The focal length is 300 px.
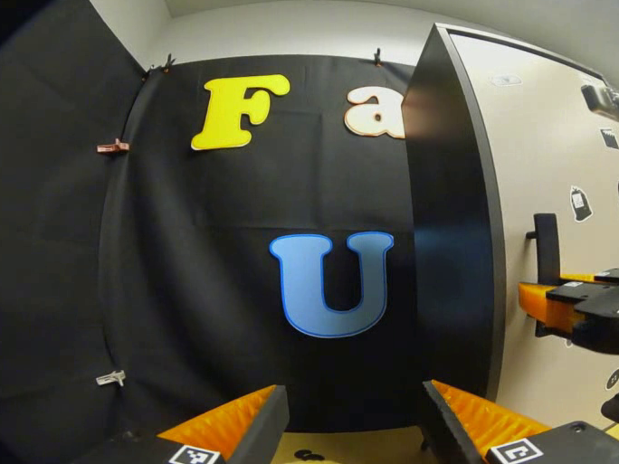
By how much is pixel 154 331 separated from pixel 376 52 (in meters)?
1.32

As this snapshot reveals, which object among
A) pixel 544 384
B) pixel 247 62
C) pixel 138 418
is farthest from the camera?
pixel 247 62

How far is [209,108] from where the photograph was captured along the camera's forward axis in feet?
2.61

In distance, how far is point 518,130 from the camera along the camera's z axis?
27.9 cm

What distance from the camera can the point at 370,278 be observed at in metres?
0.72

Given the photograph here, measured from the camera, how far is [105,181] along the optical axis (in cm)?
70.9

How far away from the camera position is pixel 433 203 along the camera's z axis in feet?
1.57

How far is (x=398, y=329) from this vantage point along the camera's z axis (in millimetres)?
705

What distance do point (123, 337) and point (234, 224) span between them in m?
0.51

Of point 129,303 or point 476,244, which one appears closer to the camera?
point 476,244

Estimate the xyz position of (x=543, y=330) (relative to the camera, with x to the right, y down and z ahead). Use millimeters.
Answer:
(243, 116, 214)

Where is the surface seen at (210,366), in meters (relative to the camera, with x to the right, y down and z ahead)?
(-0.284, 0.409, 0.683)

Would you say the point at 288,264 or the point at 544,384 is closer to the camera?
the point at 544,384

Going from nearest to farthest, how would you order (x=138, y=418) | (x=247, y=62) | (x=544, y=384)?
(x=544, y=384), (x=138, y=418), (x=247, y=62)

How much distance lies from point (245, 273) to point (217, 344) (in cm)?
23.2

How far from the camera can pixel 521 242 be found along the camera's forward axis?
0.855 ft

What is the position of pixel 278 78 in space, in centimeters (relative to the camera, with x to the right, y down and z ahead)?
(-11.9, -57.6, 83.3)

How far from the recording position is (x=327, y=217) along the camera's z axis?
0.75 metres

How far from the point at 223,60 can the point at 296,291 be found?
937 millimetres

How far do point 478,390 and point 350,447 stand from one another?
55.2cm

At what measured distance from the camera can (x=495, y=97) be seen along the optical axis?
29.1 cm

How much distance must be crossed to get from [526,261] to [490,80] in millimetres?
287

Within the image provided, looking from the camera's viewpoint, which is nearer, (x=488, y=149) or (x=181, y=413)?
(x=488, y=149)
